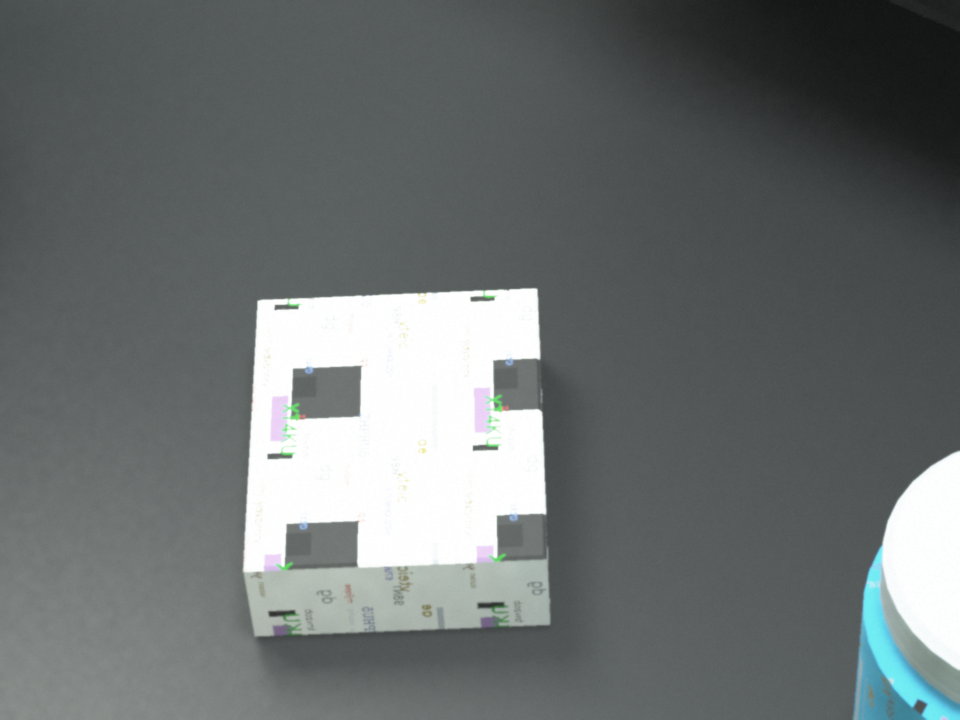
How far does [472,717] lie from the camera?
26.96 inches

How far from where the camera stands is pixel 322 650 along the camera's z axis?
0.70 meters

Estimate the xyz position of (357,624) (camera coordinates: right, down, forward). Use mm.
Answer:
(-30, 66, 701)

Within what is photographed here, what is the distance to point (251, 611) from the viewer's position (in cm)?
69.6

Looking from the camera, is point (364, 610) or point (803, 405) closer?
point (364, 610)

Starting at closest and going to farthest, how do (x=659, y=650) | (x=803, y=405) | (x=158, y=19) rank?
(x=659, y=650), (x=803, y=405), (x=158, y=19)

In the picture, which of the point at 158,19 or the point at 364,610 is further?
the point at 158,19

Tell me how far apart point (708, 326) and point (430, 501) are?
0.11m

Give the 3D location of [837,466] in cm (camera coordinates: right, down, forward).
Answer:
(9.3, 2.8, 73.3)

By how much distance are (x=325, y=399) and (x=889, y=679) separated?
0.19 m

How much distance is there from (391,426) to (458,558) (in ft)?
0.15

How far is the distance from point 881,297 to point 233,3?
0.750 feet

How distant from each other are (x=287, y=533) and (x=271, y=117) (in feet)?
0.60

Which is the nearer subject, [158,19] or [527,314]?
[527,314]

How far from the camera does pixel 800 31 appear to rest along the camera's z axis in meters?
0.85

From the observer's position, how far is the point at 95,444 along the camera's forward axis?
0.75 meters

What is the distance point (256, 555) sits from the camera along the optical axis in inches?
27.03

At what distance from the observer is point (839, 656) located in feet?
2.27

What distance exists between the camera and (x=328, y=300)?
2.440 ft

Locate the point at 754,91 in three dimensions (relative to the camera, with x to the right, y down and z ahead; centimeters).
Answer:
(8.1, -7.9, 83.1)

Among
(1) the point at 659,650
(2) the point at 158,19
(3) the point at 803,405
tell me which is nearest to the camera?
(1) the point at 659,650

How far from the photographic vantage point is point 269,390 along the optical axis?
0.72 meters

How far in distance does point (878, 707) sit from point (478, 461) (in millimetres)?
140
